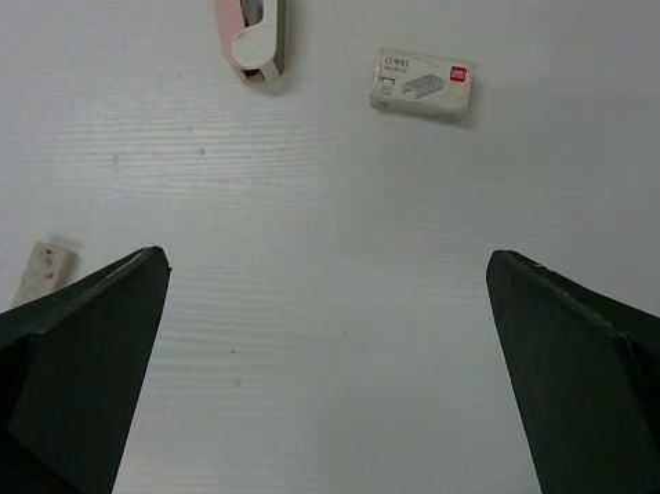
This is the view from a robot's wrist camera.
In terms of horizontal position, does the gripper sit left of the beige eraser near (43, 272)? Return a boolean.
False

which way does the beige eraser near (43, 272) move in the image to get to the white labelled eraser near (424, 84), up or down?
Up

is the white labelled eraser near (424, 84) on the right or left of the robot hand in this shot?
Right

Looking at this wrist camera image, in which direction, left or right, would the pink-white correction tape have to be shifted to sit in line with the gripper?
Right

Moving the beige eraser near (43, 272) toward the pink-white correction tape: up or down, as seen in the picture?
Up

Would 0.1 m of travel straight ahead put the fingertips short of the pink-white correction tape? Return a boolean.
True

